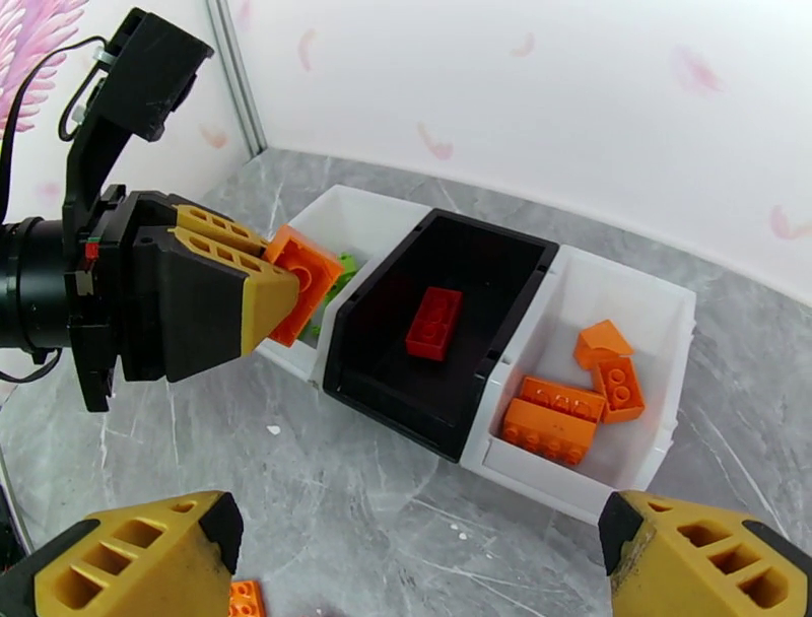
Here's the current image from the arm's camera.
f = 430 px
Which way does the orange plate at x=317, y=268 have to go in the picture to reach the orange brick at x=615, y=382? Up or down?
[a] down
[b] up
[a] down

Which side of the image should the orange brick at x=615, y=382 move toward to become horizontally centred?
[a] right
[b] left
[b] left

To get to the orange brick at x=615, y=382, must the orange plate at x=317, y=268 move right or left in the picture?
[a] right
[b] left
[a] right

To end up at the red lego at x=432, y=326, should the orange brick at x=615, y=382 be nudged left or right?
[a] left
[b] right
[a] left

